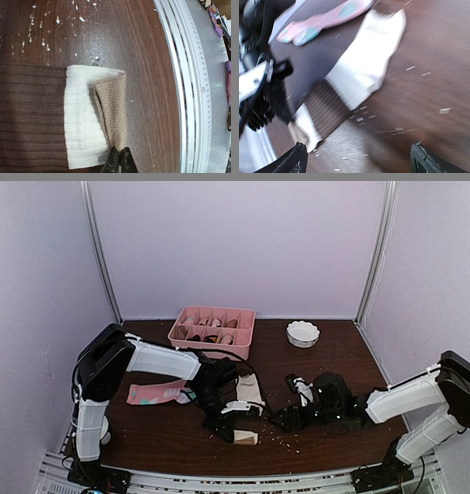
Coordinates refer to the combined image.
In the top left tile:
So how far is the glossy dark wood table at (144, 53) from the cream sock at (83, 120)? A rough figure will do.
approx. 9 cm
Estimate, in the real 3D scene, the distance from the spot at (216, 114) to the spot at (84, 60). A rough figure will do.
approx. 32 cm
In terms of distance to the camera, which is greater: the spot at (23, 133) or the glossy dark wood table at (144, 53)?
the glossy dark wood table at (144, 53)
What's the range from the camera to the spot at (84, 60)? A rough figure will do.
approx. 9 cm
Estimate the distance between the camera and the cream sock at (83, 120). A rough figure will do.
approx. 8 cm
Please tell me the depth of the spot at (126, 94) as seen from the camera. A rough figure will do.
approx. 11 cm
